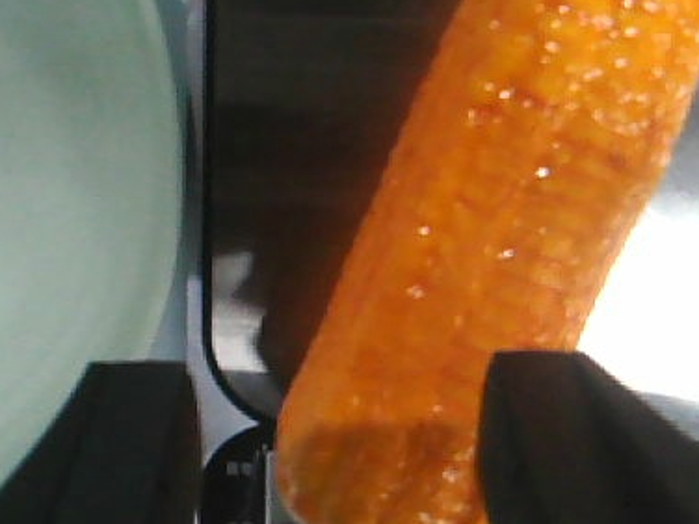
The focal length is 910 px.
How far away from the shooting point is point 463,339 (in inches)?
5.55

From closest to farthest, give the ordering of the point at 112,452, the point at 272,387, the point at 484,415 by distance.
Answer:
the point at 112,452 → the point at 484,415 → the point at 272,387

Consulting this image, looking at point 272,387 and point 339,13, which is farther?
point 272,387

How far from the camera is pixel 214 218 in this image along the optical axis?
0.581ft

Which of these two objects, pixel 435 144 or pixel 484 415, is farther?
pixel 435 144

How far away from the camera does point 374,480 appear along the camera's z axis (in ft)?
0.479

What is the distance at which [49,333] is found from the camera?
0.212 metres

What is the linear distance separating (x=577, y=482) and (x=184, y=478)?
0.139 feet

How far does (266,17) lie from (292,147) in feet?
0.082

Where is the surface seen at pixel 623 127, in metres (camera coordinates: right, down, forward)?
(0.040, -0.020, 0.135)

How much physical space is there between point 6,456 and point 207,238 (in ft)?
0.254

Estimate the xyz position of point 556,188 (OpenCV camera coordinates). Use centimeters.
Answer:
(3.1, -1.1, 13.6)

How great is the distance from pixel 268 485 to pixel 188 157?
76 mm

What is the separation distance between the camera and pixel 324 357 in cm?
15.4

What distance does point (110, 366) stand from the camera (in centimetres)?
10.6

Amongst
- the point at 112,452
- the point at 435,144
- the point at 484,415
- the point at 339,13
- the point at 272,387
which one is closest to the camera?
the point at 112,452

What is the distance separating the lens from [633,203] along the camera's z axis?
0.462ft

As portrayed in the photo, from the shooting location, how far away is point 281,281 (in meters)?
0.181

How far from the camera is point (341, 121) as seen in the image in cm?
17.2

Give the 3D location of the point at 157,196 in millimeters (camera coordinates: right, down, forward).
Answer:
(-40, -14, 189)

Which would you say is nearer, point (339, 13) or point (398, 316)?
point (398, 316)

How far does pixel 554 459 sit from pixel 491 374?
0.018 m

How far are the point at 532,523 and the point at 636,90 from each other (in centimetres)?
7.0
